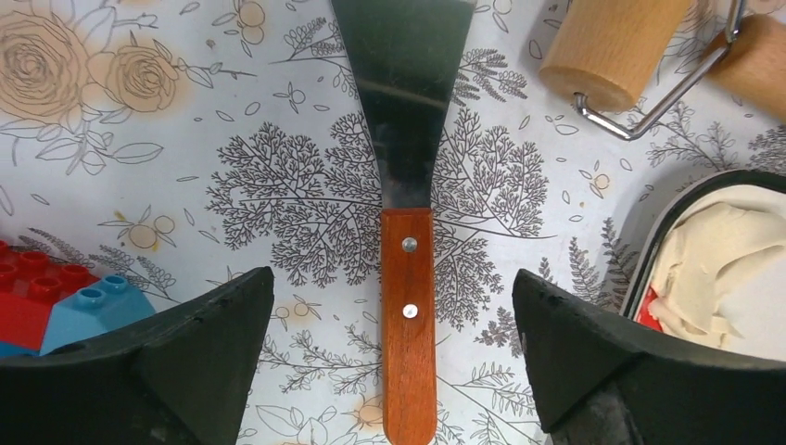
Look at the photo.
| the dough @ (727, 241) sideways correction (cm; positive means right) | 16.3 |
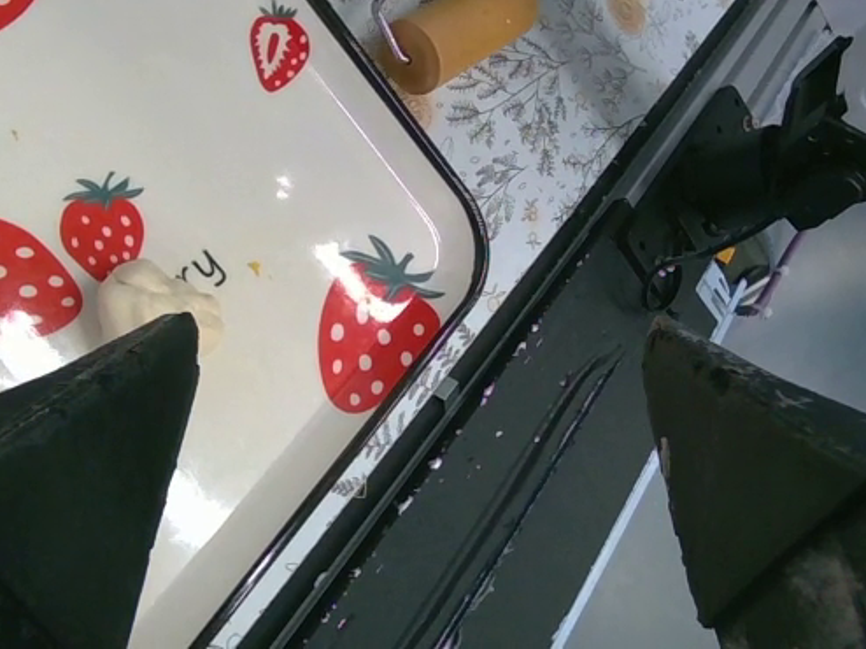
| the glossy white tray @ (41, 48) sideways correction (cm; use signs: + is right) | -15.1 |
